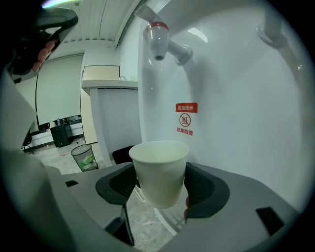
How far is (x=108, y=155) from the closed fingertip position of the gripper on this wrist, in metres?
0.553

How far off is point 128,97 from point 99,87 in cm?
22.1

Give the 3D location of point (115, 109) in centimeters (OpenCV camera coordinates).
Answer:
(-31.7, -11.4, 49.9)

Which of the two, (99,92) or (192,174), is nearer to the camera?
(192,174)

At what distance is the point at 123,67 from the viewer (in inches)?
47.91

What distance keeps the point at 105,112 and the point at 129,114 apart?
7.06 inches

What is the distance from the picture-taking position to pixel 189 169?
69 mm

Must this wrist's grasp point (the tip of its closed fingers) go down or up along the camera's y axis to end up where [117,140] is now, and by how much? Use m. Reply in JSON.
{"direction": "down", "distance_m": 0.068}

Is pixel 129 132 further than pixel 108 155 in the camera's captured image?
Yes

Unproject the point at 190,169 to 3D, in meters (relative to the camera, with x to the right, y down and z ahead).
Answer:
(0.033, 0.046, 0.068)

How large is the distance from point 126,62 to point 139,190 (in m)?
1.691

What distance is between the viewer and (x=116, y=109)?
1.651 feet

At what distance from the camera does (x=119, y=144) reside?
558 millimetres

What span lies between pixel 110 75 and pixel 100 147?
5.754 feet

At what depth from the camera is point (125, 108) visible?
1.787ft

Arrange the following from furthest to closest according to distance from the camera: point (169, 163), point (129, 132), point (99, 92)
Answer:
point (129, 132) → point (99, 92) → point (169, 163)

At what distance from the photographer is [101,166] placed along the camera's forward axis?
658 millimetres

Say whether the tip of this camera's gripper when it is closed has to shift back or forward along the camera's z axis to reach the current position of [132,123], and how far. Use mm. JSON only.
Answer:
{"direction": "forward", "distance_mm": 498}

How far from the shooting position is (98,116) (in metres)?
0.412

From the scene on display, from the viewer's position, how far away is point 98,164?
66.3 cm

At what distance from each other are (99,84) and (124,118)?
298 mm

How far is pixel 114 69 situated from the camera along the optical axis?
4.577 ft

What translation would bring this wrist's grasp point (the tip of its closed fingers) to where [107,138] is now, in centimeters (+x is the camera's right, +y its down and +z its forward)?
(-37.4, 4.2, 38.4)

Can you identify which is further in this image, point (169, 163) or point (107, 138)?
point (107, 138)

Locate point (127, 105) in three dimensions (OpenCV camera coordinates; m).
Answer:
(-0.240, -0.160, 0.548)

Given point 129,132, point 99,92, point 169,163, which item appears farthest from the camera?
point 129,132

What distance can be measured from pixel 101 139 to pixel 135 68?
0.923m
